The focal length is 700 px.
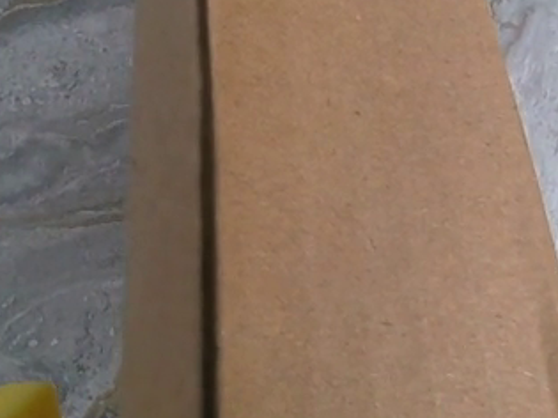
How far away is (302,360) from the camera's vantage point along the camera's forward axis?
0.080 meters

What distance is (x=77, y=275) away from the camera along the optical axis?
0.250 meters

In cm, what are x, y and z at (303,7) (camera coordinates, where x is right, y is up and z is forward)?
(0.4, 3.0, 10.1)

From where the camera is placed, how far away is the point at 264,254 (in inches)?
3.33

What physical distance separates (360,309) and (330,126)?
2.5 cm

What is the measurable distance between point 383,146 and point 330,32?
2.0 cm

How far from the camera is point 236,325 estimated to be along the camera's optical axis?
81 millimetres

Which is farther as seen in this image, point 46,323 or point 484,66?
point 46,323

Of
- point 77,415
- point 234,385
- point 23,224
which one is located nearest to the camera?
point 234,385

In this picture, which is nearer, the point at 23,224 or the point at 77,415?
the point at 77,415

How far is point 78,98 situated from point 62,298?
86mm

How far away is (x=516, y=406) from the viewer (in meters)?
0.080

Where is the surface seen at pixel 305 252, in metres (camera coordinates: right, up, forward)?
(0.003, -0.005, 0.085)

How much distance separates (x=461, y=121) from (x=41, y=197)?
0.204 metres

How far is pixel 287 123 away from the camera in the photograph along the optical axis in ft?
0.303

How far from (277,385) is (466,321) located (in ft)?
0.078

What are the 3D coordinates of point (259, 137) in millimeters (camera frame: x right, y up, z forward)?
(-3, 9, 91)

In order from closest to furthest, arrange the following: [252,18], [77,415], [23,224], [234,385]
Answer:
[234,385] < [252,18] < [77,415] < [23,224]

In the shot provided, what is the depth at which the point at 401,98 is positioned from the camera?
9.6 cm

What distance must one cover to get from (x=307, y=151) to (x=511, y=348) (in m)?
0.035

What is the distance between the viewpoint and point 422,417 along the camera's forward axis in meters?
0.079

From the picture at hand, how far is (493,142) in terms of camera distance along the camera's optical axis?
94 millimetres

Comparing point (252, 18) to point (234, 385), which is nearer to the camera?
point (234, 385)
